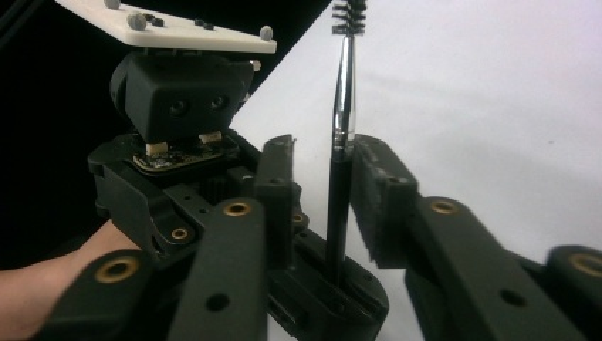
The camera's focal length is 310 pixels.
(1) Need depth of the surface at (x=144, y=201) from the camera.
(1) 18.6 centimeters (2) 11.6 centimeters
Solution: (2) 11.6 centimeters
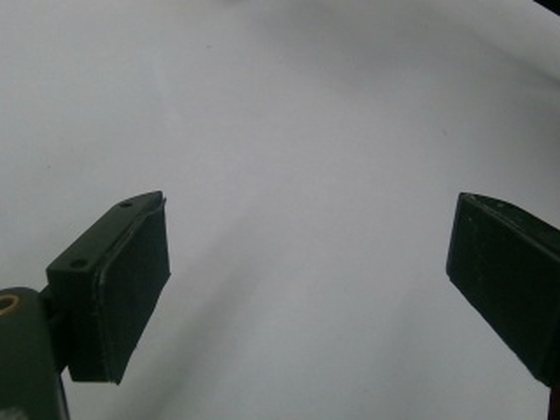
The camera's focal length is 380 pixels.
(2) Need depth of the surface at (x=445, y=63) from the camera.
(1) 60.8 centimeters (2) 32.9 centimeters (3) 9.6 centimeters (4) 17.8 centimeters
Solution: (2) 32.9 centimeters
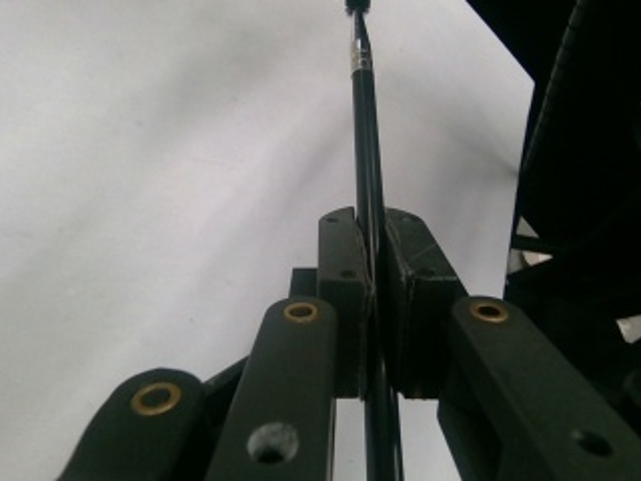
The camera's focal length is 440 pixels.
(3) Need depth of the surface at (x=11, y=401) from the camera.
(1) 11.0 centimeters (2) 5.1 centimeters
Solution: (1) 11.0 centimeters
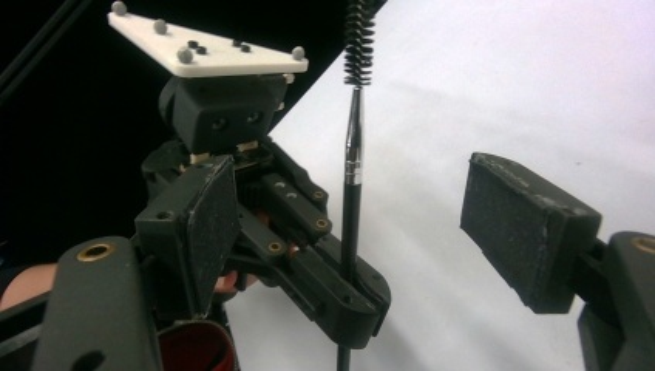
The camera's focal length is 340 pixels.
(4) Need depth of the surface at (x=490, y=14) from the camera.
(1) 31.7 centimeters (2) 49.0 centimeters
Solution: (1) 31.7 centimeters
